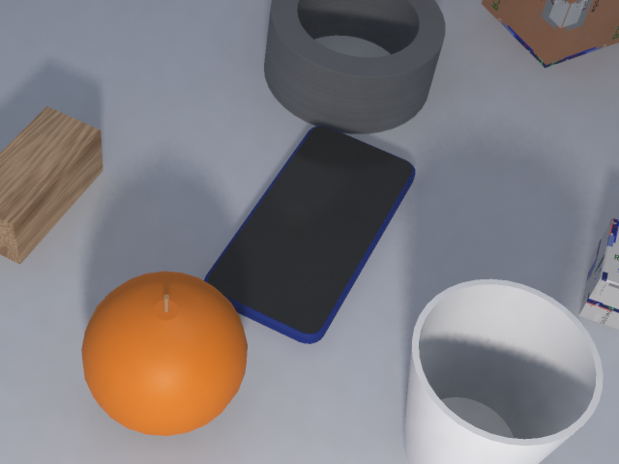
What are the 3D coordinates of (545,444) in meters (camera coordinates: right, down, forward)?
(0.096, 0.086, 0.418)

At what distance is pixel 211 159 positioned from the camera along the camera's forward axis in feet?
2.00

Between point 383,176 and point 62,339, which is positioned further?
point 383,176

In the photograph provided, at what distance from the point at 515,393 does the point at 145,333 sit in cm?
18.4

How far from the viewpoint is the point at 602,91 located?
68.9cm

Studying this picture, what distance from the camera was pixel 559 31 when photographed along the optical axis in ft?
2.20

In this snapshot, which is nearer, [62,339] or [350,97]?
[62,339]

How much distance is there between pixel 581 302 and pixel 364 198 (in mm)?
135

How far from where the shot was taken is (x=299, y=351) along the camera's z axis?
53.1 centimetres

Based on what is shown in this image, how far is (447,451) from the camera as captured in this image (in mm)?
445

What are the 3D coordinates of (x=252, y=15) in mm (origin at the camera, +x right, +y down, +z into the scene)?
(-38, -146, 695)

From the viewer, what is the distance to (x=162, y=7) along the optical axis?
2.262ft

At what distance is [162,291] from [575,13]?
356 mm

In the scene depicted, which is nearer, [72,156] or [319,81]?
[72,156]

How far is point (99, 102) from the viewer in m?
0.63

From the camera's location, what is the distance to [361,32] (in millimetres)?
689

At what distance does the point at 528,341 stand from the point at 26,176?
270 millimetres
